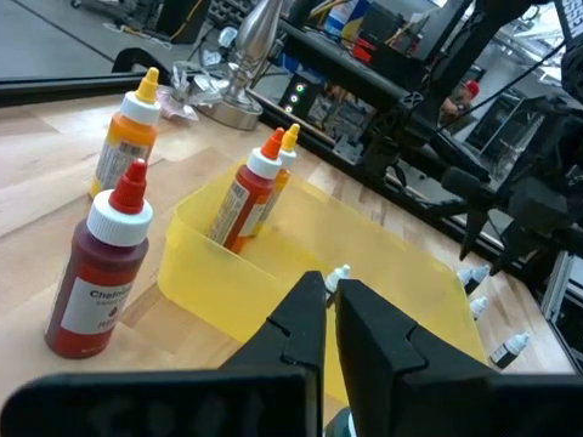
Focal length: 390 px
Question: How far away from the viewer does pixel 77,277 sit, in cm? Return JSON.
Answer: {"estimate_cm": 20}

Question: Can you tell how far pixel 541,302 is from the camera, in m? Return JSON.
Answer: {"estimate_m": 0.73}

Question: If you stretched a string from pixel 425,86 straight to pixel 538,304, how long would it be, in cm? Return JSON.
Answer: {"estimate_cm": 46}

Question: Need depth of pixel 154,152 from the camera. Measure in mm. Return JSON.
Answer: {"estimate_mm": 484}

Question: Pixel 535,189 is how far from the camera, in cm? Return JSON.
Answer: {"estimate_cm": 41}

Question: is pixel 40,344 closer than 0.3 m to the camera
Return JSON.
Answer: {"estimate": true}

